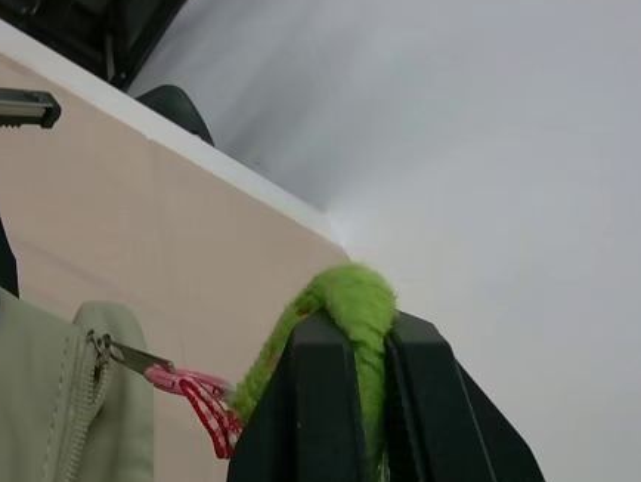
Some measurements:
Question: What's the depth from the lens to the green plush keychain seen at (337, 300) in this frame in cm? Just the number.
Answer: 8

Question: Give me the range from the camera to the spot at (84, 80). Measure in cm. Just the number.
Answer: 74

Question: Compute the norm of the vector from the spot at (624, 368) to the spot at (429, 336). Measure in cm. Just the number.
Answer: 61

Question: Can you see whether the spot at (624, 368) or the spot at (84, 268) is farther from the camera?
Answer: spot at (624, 368)

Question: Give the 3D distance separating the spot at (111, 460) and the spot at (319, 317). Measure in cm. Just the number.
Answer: 10

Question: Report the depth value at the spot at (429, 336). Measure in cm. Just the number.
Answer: 8

